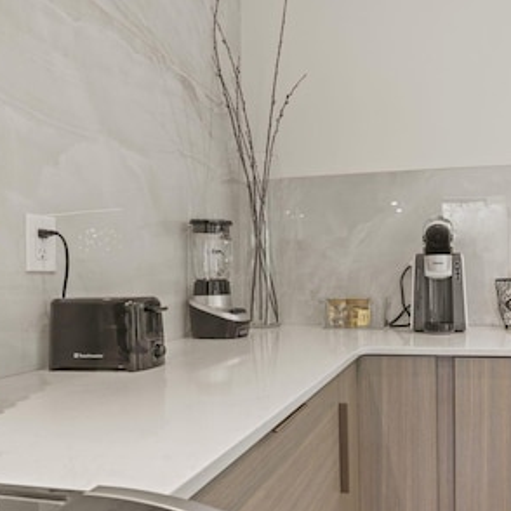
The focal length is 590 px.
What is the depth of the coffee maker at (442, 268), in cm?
190.1
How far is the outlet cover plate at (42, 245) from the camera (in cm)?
123.8
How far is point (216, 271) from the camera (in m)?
1.832
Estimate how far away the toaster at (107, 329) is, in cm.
119.9
